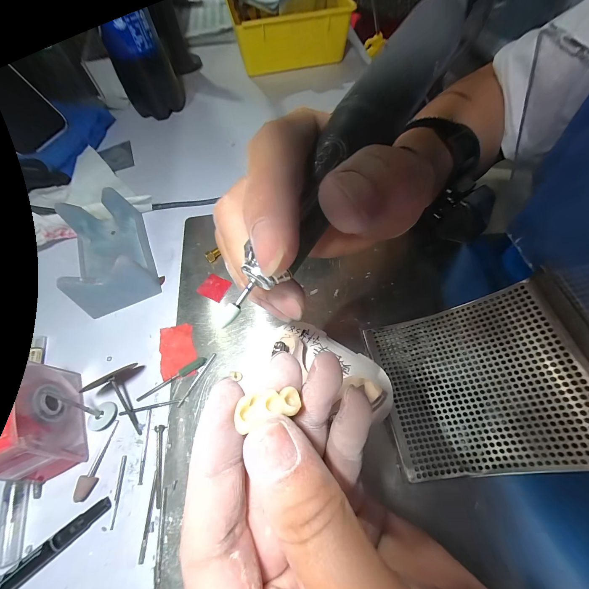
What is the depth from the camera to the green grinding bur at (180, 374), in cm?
19.1
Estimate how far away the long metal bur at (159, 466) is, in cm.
16.7
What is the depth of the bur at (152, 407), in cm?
18.4
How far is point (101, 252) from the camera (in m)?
0.210
